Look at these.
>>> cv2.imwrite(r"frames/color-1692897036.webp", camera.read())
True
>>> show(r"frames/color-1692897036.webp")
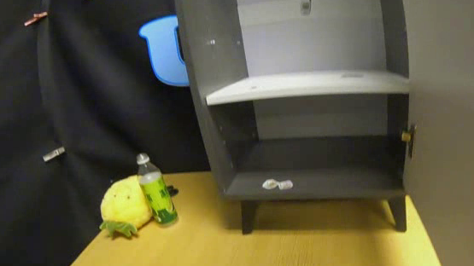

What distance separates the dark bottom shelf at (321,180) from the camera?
19.5 inches
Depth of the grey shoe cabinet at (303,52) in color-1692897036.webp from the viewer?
26.0 inches
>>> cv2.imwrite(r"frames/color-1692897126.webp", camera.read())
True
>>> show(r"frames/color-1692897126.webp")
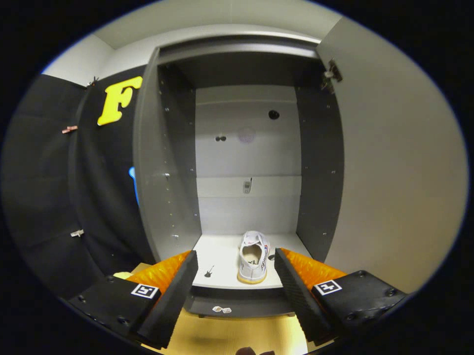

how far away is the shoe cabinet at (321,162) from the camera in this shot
13.7 inches
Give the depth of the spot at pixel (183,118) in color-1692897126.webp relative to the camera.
15.9 inches
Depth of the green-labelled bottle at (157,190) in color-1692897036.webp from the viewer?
24.7 inches
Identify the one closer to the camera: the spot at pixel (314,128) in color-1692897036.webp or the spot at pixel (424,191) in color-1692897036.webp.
The spot at pixel (424,191) in color-1692897036.webp
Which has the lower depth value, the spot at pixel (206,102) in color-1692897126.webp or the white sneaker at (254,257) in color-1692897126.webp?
The white sneaker at (254,257) in color-1692897126.webp
